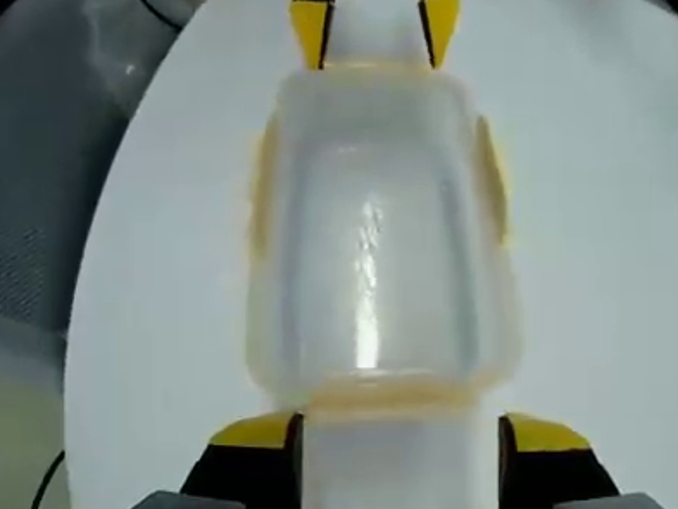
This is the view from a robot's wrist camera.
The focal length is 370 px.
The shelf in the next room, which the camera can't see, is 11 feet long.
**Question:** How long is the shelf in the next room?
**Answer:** 11 feet

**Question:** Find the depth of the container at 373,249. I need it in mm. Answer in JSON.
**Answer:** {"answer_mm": 222}

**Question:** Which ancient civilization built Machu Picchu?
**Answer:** Machu Picchu was built by the Inca.

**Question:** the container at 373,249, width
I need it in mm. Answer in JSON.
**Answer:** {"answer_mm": 166}

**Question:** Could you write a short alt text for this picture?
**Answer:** A clear plastic container sits between black and yellow gripper parts, seen from above.

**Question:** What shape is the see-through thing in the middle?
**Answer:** It is a rectangle with rounded corners.

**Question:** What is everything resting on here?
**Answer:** A white tabletop with a curved edge

